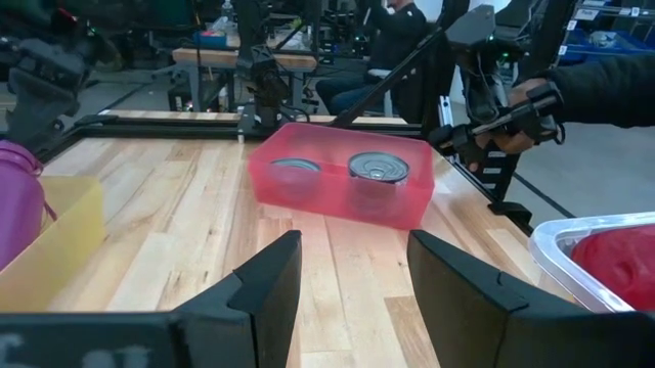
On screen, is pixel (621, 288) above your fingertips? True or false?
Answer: False.
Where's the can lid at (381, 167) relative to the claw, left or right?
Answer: Going by the photo, right.
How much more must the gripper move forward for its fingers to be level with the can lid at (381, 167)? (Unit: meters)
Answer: Around 0.343 meters to go.
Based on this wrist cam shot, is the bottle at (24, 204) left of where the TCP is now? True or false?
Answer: true
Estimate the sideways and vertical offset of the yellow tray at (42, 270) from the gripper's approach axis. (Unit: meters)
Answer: The gripper should go 0.264 meters to the left and 0.112 meters down.
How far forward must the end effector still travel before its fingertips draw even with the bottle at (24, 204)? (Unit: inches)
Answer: The bottle at (24, 204): 6.8 inches.
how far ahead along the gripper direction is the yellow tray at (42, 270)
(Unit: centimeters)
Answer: About 14.9 centimeters.
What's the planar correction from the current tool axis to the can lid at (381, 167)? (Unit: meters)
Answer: The alignment correction needed for the can lid at (381, 167) in the end effector's frame is 0.060 meters to the right and 0.075 meters down.
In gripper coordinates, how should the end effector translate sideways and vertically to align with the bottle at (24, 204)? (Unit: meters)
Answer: The sideways and vertical offset from the gripper's axis to the bottle at (24, 204) is 0.286 meters to the left and 0.060 meters down.
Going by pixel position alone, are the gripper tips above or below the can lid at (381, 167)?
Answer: The gripper tips appear below the can lid at (381, 167) in the picture.
